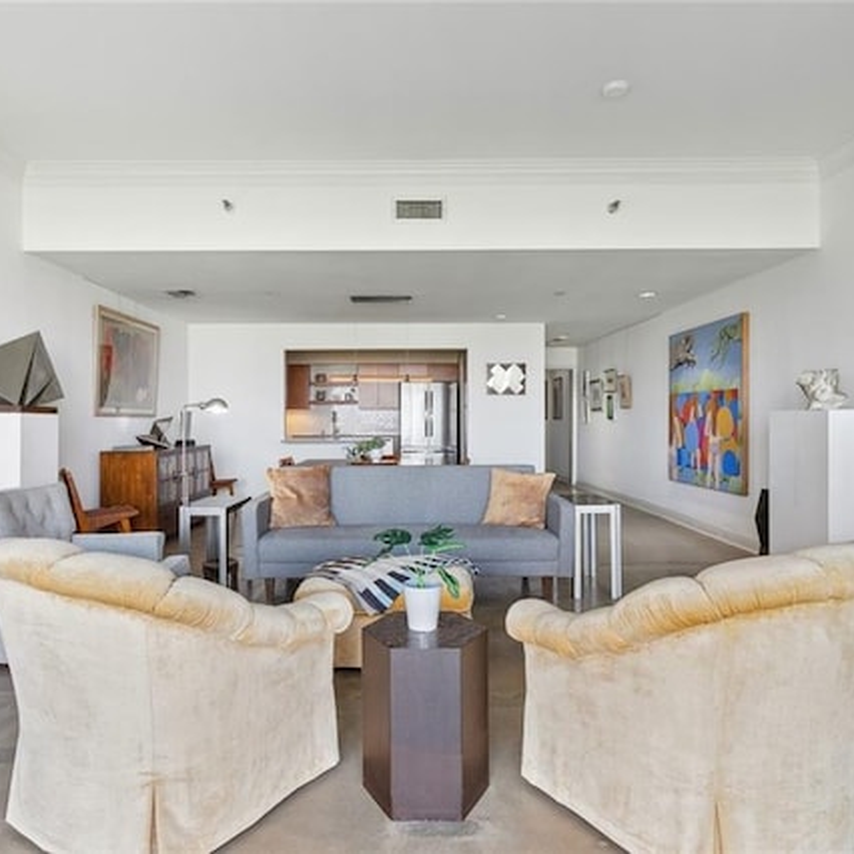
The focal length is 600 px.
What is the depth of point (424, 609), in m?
1.854
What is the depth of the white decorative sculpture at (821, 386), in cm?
394.7
